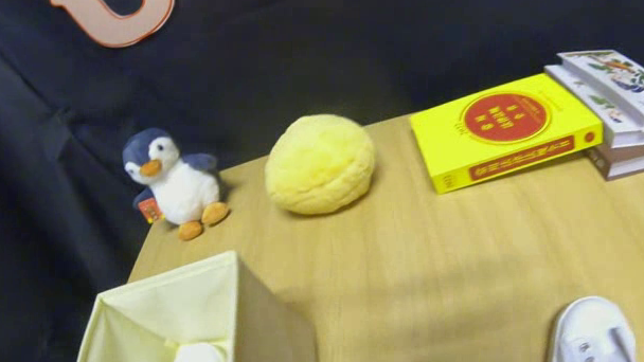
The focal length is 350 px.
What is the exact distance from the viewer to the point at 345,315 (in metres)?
0.36

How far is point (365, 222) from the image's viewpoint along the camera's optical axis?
45.2 centimetres

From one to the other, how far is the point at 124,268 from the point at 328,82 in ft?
2.70

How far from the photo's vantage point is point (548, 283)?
0.963 ft

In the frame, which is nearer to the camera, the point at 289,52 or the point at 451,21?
the point at 451,21

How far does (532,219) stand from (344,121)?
0.938ft

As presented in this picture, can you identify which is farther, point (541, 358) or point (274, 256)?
point (274, 256)

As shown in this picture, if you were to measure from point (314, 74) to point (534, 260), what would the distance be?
539 millimetres

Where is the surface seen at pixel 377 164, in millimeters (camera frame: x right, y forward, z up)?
(86, 535, 31)

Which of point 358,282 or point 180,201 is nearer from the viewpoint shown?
point 358,282

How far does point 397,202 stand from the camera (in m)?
0.46

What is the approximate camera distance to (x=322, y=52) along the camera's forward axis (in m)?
0.63

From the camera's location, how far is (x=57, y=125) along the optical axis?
2.431 feet

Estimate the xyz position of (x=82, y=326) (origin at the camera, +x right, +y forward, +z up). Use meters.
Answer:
(-0.670, 0.719, -0.444)

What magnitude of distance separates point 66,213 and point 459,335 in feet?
3.15

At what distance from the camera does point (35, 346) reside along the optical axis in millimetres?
558

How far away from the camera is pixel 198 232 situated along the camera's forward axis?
1.848 ft
